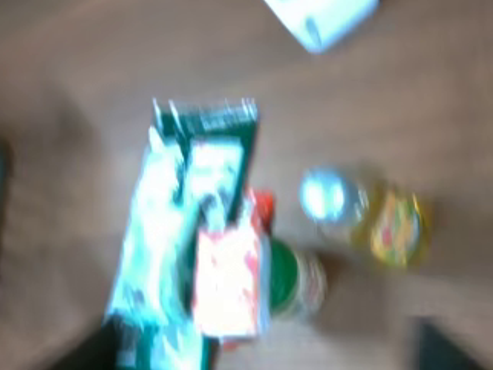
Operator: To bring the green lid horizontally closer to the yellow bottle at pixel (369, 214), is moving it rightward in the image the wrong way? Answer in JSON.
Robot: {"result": "no"}
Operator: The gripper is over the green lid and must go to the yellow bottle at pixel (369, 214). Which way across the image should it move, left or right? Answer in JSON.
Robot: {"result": "right"}
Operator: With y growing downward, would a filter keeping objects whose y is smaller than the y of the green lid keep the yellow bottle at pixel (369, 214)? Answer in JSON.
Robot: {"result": "yes"}
